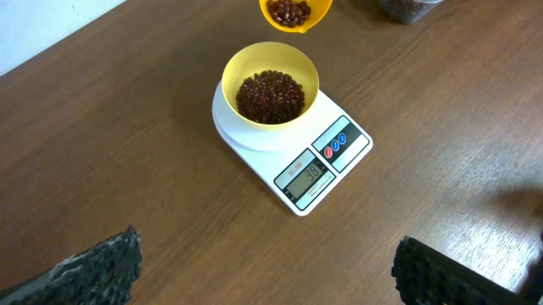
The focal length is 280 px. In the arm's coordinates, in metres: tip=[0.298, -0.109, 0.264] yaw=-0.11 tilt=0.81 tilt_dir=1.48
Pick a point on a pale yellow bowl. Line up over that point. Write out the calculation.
Pale yellow bowl: at (263, 56)
Spot straight below the gripper: (273, 253)
Gap right in the picture ~ -0.016 m
Gap up in the picture ~ 0.252 m
Picture right, in the arm's axes = (cos(yaw), sin(yaw)) = (cos(-0.11), sin(-0.11)) = (0.994, -0.110)
Picture up, in the arm's axes = (-sin(yaw), cos(yaw)) = (0.110, 0.994)
Move = gap right * picture right + gap up * picture up = -0.016 * (0.994, -0.110) + 0.252 * (0.110, 0.994) = (0.012, 0.252) m
Goal = tip + move = (0.298, -0.109) + (0.012, 0.252) = (0.310, 0.143) m
Distance to move = sqrt(0.012**2 + 0.252**2) = 0.252 m
Lined up to begin with (within 0.02 m)? 0.252 >= 0.02, so no
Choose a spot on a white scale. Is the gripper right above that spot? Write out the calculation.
White scale: at (302, 157)
Spot straight below the gripper: (273, 253)
Gap right in the picture ~ 0.038 m
Gap up in the picture ~ 0.124 m
Picture right, in the arm's axes = (cos(yaw), sin(yaw)) = (cos(-0.11), sin(-0.11)) = (0.994, -0.110)
Picture up, in the arm's axes = (-sin(yaw), cos(yaw)) = (0.110, 0.994)
Move = gap right * picture right + gap up * picture up = 0.038 * (0.994, -0.110) + 0.124 * (0.110, 0.994) = (0.051, 0.119) m
Goal = tip + move = (0.298, -0.109) + (0.051, 0.119) = (0.349, 0.010) m
Distance to move = sqrt(0.051**2 + 0.119**2) = 0.129 m
Lined up (within 0.02 m)? 0.129 >= 0.02, so no
